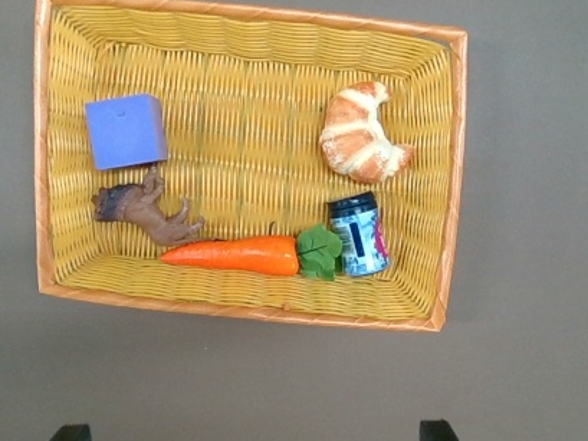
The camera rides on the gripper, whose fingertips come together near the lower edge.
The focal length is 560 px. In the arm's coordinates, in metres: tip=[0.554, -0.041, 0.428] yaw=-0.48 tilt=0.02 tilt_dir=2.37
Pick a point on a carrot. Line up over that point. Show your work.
Carrot: pixel (265, 253)
Going straight down, the gripper lands at: (289, 245)
Gap right in the picture ~ -0.024 m
Gap up in the picture ~ -0.008 m
Picture right, in the arm's axes = (cos(yaw), sin(yaw)) = (cos(-0.48), sin(-0.48)) = (0.887, -0.462)
Picture up, in the arm's axes = (-sin(yaw), cos(yaw)) = (0.462, 0.887)
Move = gap right * picture right + gap up * picture up = -0.024 * (0.887, -0.462) + (-0.008) * (0.462, 0.887) = (-0.025, 0.004) m
New position = tip + move = (0.554, -0.041) + (-0.025, 0.004) = (0.529, -0.037) m
Length of the move = sqrt((-0.025)**2 + 0.004**2) = 0.025 m
Already lined up (within 0.02 m)? 0.025 >= 0.02, so no
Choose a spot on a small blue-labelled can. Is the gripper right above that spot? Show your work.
Small blue-labelled can: pixel (354, 214)
Going straight down, the gripper lands at: (289, 245)
Gap right in the picture ~ 0.062 m
Gap up in the picture ~ 0.030 m
Picture right, in the arm's axes = (cos(yaw), sin(yaw)) = (cos(-0.48), sin(-0.48)) = (0.887, -0.462)
Picture up, in the arm's axes = (-sin(yaw), cos(yaw)) = (0.462, 0.887)
Move = gap right * picture right + gap up * picture up = 0.062 * (0.887, -0.462) + 0.030 * (0.462, 0.887) = (0.069, -0.002) m
New position = tip + move = (0.554, -0.041) + (0.069, -0.002) = (0.623, -0.043) m
Length of the move = sqrt(0.069**2 + (-0.002)**2) = 0.069 m
Lined up (within 0.02 m)? 0.069 >= 0.02, so no
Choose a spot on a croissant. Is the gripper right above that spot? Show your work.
Croissant: pixel (357, 150)
Going straight down, the gripper lands at: (289, 245)
Gap right in the picture ~ 0.065 m
Gap up in the picture ~ 0.092 m
Picture right, in the arm's axes = (cos(yaw), sin(yaw)) = (cos(-0.48), sin(-0.48)) = (0.887, -0.462)
Picture up, in the arm's axes = (-sin(yaw), cos(yaw)) = (0.462, 0.887)
Move = gap right * picture right + gap up * picture up = 0.065 * (0.887, -0.462) + 0.092 * (0.462, 0.887) = (0.100, 0.052) m
New position = tip + move = (0.554, -0.041) + (0.100, 0.052) = (0.654, 0.011) m
Length of the move = sqrt(0.100**2 + 0.052**2) = 0.113 m
Lined up (within 0.02 m)? 0.113 >= 0.02, so no
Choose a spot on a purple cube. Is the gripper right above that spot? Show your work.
Purple cube: pixel (124, 125)
Going straight down, the gripper lands at: (289, 245)
Gap right in the picture ~ -0.147 m
Gap up in the picture ~ 0.115 m
Picture right, in the arm's axes = (cos(yaw), sin(yaw)) = (cos(-0.48), sin(-0.48)) = (0.887, -0.462)
Picture up, in the arm's axes = (-sin(yaw), cos(yaw)) = (0.462, 0.887)
Move = gap right * picture right + gap up * picture up = -0.147 * (0.887, -0.462) + 0.115 * (0.462, 0.887) = (-0.077, 0.170) m
New position = tip + move = (0.554, -0.041) + (-0.077, 0.170) = (0.477, 0.129) m
Length of the move = sqrt((-0.077)**2 + 0.170**2) = 0.187 m
Lined up (within 0.02 m)? 0.187 >= 0.02, so no
